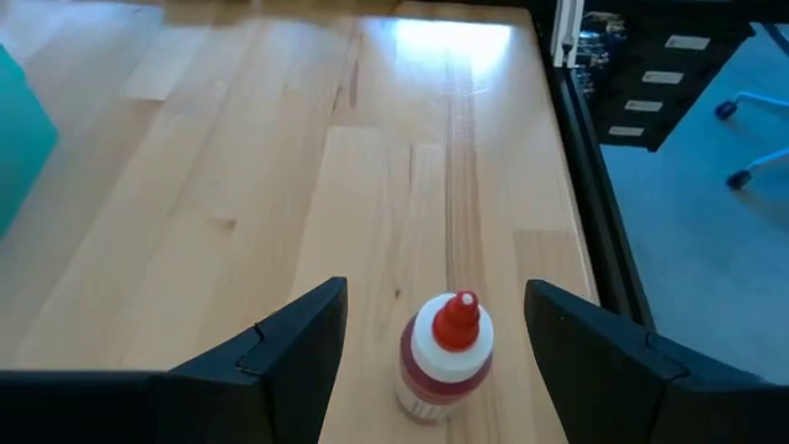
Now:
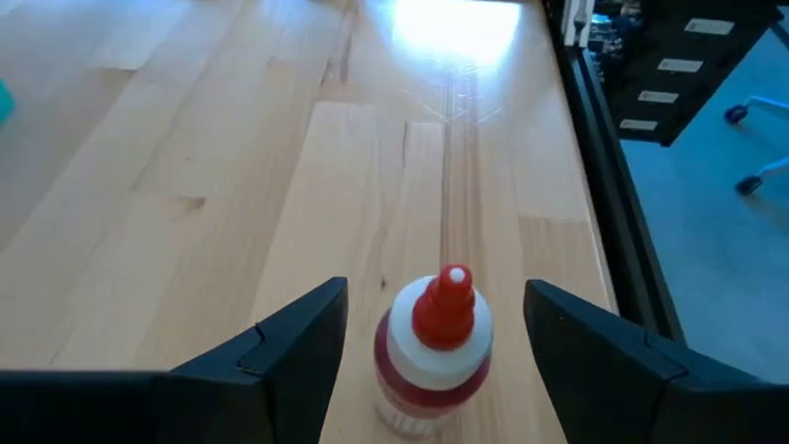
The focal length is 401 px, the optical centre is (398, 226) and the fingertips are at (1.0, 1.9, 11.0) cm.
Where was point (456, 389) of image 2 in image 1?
[465, 381]
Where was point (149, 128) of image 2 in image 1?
[180, 156]
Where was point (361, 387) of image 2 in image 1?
[382, 380]
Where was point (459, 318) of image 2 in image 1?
[467, 330]
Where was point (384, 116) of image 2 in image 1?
[391, 139]
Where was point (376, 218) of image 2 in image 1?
[388, 235]
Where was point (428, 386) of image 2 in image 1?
[443, 379]
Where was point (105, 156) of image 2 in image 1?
[143, 183]
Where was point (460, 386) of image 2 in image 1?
[468, 379]
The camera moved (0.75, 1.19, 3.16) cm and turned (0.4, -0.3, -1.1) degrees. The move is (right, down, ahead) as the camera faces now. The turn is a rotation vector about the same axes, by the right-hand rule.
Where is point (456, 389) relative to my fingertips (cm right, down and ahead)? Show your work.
Same point in image 1: (465, 381)
Lens distortion: small
With the camera's turn undone = (465, 381) rotated by (-0.4, 0.3, 1.1) degrees = (464, 386)
Shift in x = 464 - 456 = 8 px, too small to triangulate
Depth: about 10.3 cm
Right of the camera = (x - centre x) * depth / focal length = (456 - 398) * 10.3 / 401 = 1.5 cm
Down from the camera = (y - centre y) * depth / focal length = (389 - 226) * 10.3 / 401 = 4.2 cm
Offset = (right, down, depth) - fingertips = (1.5, 4.2, 10.3) - (1.0, 1.9, 11.0) = (0.5, 2.3, -0.7) cm
Is that point where the fingertips would close? no
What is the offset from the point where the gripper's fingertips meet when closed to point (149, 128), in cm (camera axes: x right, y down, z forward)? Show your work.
Same point in image 1: (180, 156)
Lens distortion: small
With the camera's turn undone = (180, 156) rotated by (-0.4, 0.3, 1.1) degrees = (184, 155)
Shift in x = 184 - 149 = 35 px
Pixels from centre = 184 - 398 = -214 px
Depth = (focal length * move right - pixels from centre * move ahead) / shift = (401 * 0.75 - (-214) * 3.16) / 35 = (300.75 - (-676.24)) / 35 = 976.99 / 35 = 27.9 cm
Right of the camera: about -17.5 cm
Down from the camera: about -6.9 cm
Offset = (right, down, depth) - fingertips = (-17.5, -6.9, 27.9) - (1.0, 1.9, 11.0) = (-18.5, -8.8, 16.9) cm
Is that point where the fingertips would close? no
